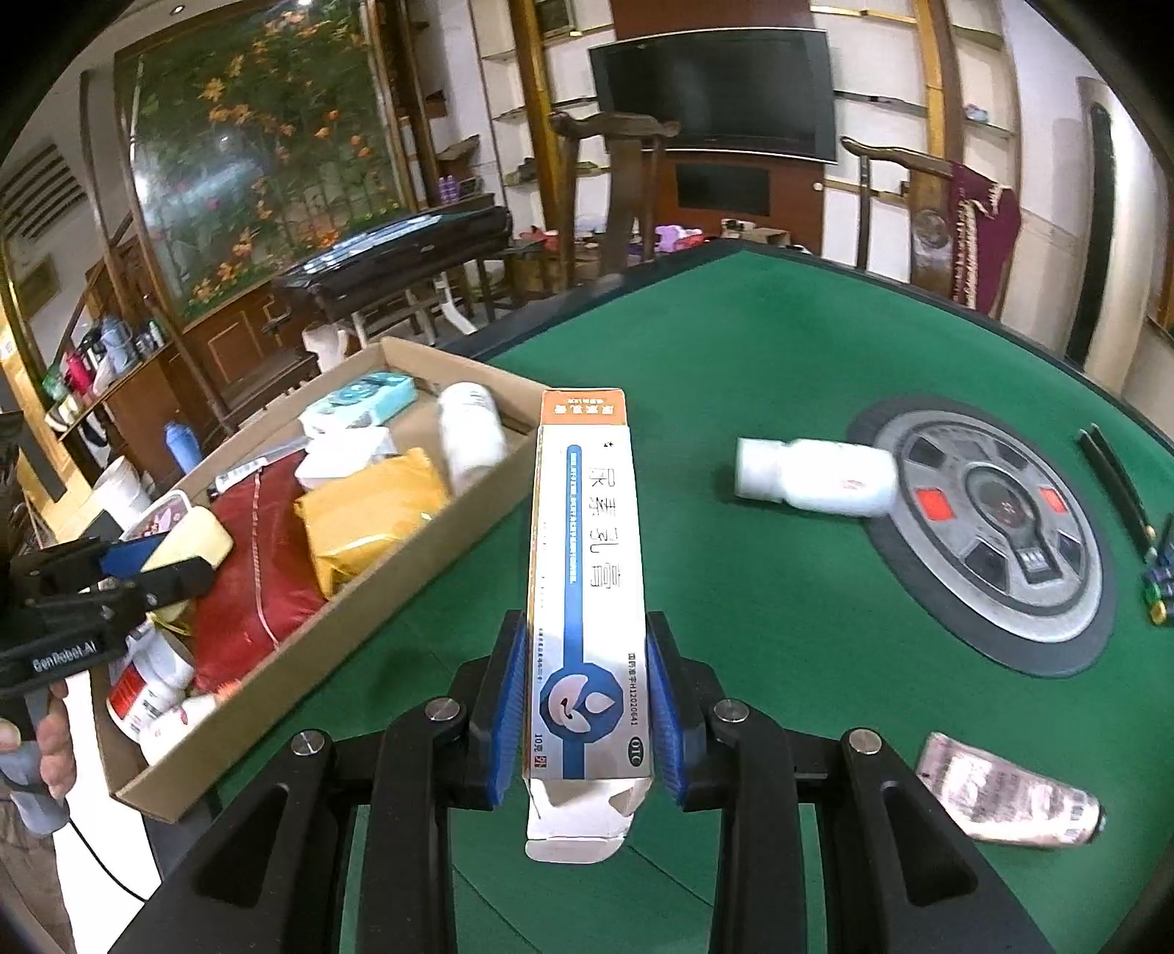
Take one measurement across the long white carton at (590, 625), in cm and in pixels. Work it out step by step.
Real size ≈ 2.8 cm
Opposite edges: (528, 625), (645, 625)
Apparent size = 645 − 528 = 117 px
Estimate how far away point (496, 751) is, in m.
0.068
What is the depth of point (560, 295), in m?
0.466
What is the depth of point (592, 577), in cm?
11.4
